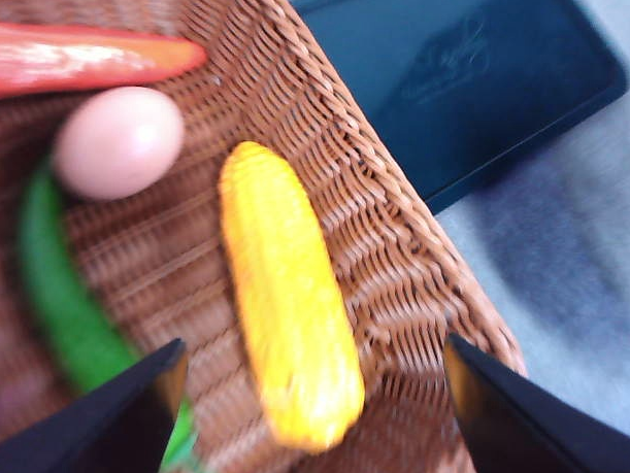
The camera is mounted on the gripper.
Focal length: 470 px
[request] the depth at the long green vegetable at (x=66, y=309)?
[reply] About 192 mm.
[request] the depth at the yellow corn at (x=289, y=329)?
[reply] About 194 mm.
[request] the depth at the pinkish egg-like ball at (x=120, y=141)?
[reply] About 210 mm.
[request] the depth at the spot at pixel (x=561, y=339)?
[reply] About 291 mm.
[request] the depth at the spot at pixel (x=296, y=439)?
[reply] About 192 mm.
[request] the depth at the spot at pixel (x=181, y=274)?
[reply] About 237 mm.
